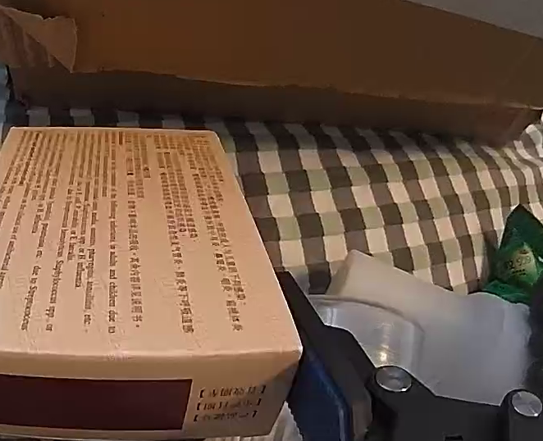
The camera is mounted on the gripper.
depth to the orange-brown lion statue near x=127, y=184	not found
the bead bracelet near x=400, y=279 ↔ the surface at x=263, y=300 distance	not found
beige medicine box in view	yes
